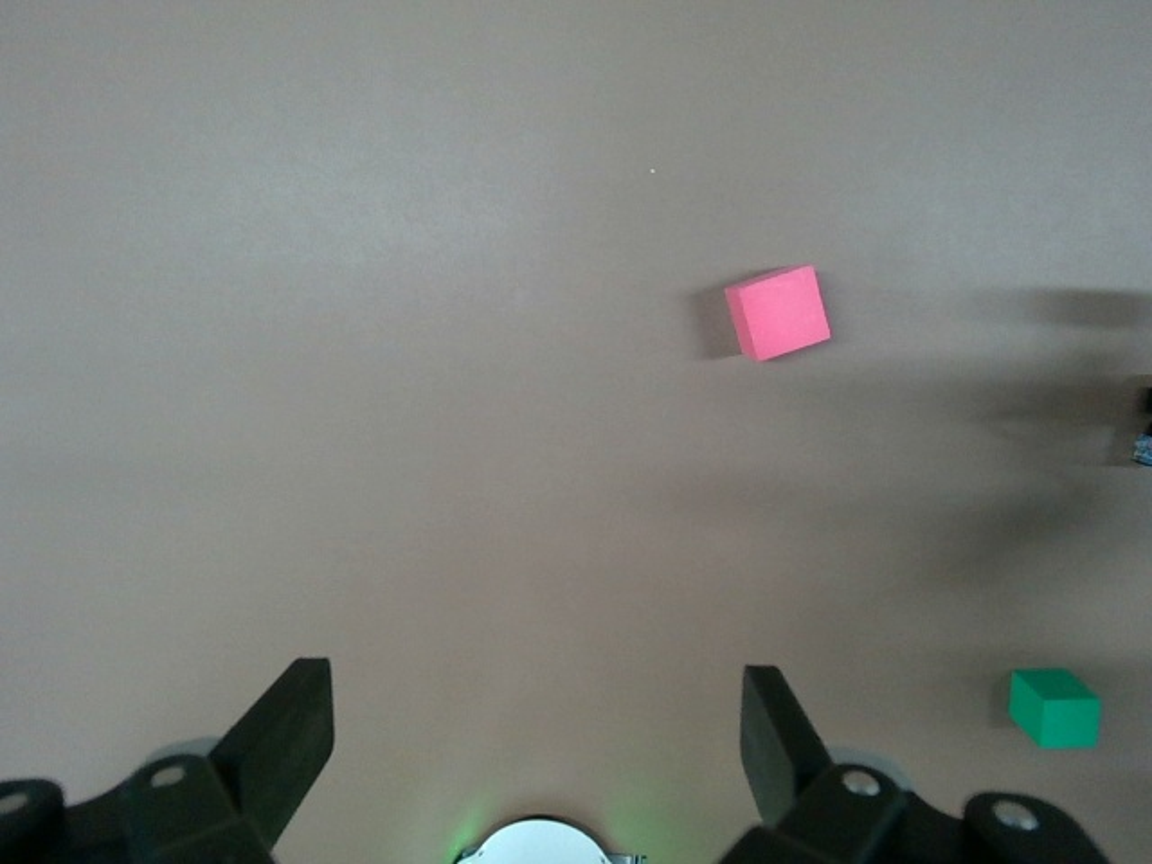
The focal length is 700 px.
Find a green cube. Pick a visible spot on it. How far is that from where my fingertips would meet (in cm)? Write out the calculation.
Where the fingertips would meet: at (537, 703), depth ≈ 16.4 cm
Green cube: at (1053, 706), depth ≈ 61.6 cm
Ahead = object depth - fingertip depth = 61.6 - 16.4 = 45.2 cm
Right of the fingertips ≈ 43.2 cm
Down from the fingertips ≈ 17.6 cm
Distance = √(ahead² + right² + down²) = √(45.2² + 43.2² + 17.6²) = 65.0 cm
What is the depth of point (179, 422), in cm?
63.2
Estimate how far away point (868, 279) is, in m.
0.587
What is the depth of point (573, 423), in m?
0.622
